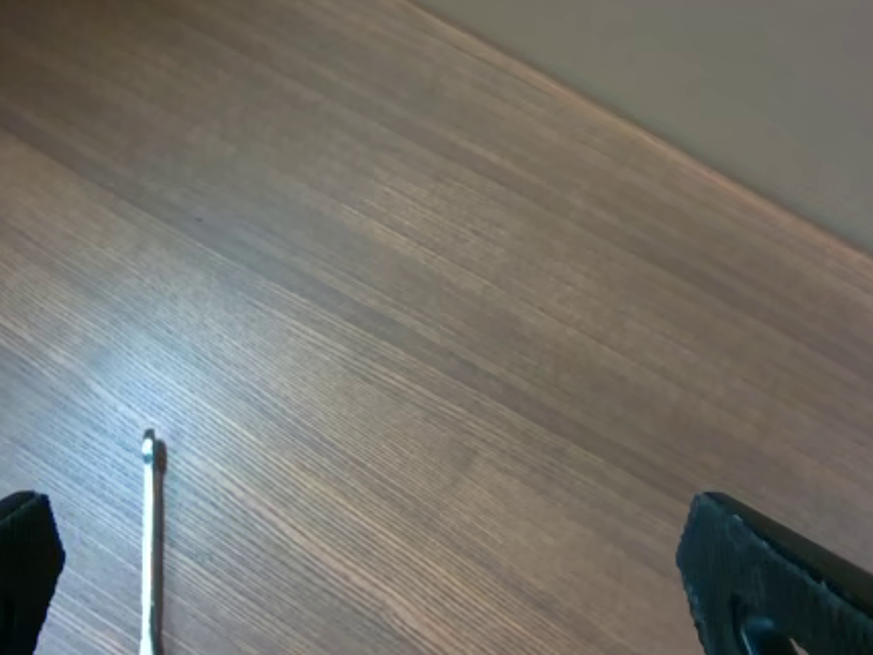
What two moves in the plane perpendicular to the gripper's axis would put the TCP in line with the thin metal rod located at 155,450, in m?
0.119 metres left and 0.160 metres down
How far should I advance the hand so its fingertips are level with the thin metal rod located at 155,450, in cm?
approx. 20.9 centimetres
